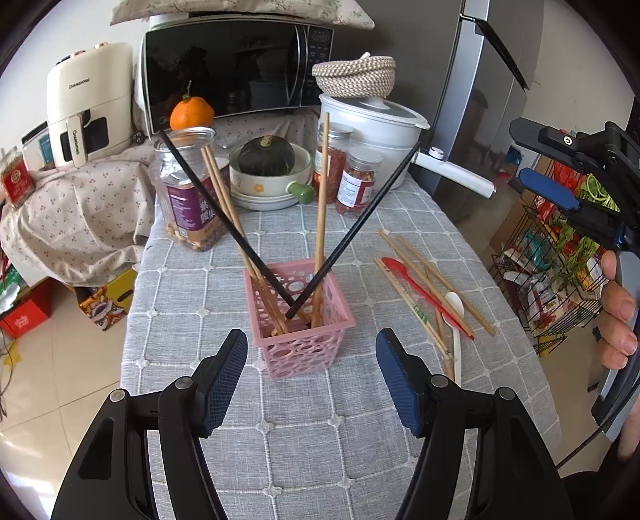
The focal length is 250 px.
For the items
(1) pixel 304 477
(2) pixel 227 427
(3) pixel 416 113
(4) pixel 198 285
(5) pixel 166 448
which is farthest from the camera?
(3) pixel 416 113

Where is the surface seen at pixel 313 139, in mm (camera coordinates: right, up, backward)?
(0, 409, -694)

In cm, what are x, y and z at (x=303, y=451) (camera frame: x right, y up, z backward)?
(-0.9, -17.8, -19.3)

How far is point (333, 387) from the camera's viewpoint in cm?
24.3

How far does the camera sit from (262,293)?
0.21 metres

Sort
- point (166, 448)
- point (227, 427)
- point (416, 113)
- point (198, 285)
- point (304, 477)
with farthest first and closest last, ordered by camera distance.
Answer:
point (416, 113), point (198, 285), point (227, 427), point (304, 477), point (166, 448)

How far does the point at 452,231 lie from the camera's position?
0.45 m

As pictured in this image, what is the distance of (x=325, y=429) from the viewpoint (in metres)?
0.21

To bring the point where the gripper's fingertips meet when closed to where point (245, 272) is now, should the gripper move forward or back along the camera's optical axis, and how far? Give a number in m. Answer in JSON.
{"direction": "forward", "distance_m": 0.079}

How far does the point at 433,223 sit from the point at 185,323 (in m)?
0.49

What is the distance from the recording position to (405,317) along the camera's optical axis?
1.026 feet

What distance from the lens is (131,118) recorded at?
0.39 metres

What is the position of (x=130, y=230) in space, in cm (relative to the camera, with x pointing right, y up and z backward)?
(-46.5, 10.2, -49.3)

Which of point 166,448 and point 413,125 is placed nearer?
point 166,448

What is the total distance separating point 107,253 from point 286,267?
549mm

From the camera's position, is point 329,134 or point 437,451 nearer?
point 437,451

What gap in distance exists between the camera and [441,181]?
60.7 centimetres

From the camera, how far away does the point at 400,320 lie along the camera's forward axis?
1.014 feet

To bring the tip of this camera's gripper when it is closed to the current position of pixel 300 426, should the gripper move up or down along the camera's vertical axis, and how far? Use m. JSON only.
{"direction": "down", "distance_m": 0.122}

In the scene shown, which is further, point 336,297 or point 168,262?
point 168,262

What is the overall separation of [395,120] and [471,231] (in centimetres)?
102.0

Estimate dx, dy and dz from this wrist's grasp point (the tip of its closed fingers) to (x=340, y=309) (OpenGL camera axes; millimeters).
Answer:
(23, 3, -68)

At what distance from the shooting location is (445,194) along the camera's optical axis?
2.284 ft

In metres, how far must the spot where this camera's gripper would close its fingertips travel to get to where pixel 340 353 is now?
0.16

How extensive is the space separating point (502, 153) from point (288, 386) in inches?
56.03

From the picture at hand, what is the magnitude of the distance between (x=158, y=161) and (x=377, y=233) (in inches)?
14.48

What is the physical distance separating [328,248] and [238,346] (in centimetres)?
29.5
